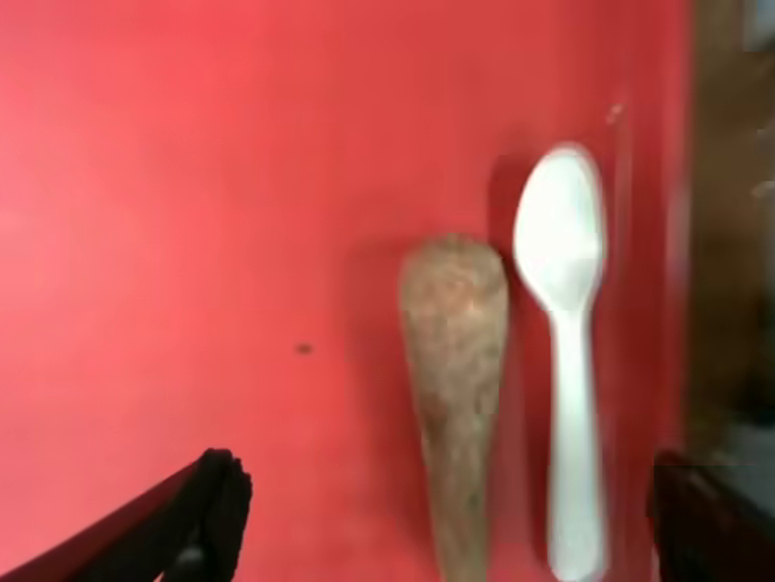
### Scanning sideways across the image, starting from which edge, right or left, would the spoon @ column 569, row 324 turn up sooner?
Right.

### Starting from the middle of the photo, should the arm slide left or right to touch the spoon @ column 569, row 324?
Right.

